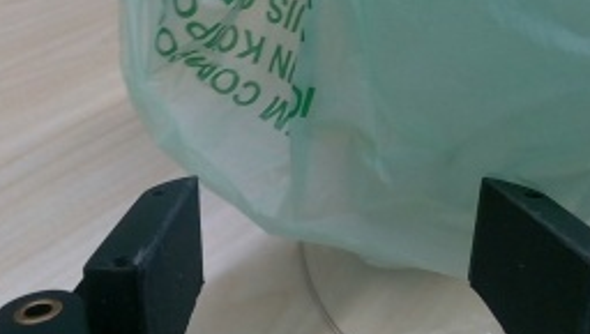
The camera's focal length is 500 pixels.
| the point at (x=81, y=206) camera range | 216 mm. |
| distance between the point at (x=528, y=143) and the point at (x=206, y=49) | 87 mm. |
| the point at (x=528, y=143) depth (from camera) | 93 mm. |
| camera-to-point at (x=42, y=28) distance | 293 mm. |
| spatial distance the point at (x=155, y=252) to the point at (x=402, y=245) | 88 mm. |
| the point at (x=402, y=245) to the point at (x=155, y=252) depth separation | 70 mm. |
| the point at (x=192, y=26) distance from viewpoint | 136 mm. |
